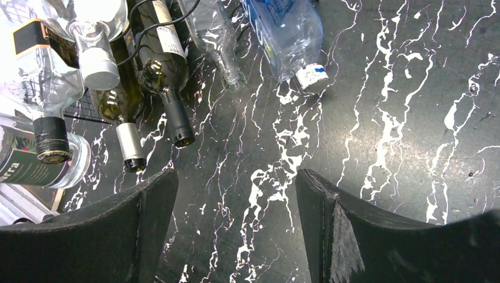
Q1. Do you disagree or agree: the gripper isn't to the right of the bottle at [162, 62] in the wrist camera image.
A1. disagree

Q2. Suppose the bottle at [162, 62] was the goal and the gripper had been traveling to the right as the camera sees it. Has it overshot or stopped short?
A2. overshot

